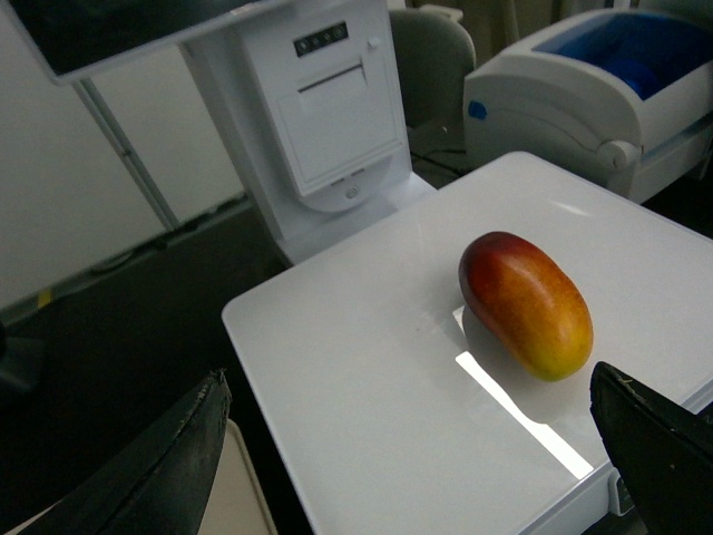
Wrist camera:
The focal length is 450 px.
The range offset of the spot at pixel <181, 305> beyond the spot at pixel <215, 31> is 9 inches.
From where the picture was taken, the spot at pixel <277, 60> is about 14 inches away.
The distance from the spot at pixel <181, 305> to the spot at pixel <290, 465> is 13 inches.
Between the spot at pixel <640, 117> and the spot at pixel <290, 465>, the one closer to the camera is the spot at pixel <290, 465>.
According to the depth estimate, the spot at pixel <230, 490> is 14 inches from the camera.
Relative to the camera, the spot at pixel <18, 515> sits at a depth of 15 inches.
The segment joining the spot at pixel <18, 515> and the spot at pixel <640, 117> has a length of 26 inches.
